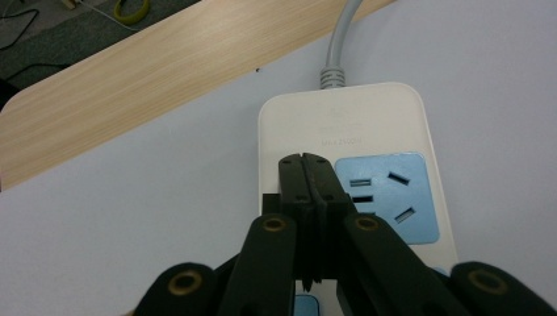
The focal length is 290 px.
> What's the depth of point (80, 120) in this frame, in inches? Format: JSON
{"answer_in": 8.2}
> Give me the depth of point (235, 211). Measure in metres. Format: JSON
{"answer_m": 0.146}
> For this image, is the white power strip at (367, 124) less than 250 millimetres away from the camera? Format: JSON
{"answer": true}
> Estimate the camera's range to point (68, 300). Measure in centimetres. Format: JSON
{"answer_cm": 14.5}
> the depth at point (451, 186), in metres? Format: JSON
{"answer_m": 0.135}
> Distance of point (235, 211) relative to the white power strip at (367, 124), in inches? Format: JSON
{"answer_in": 3.0}
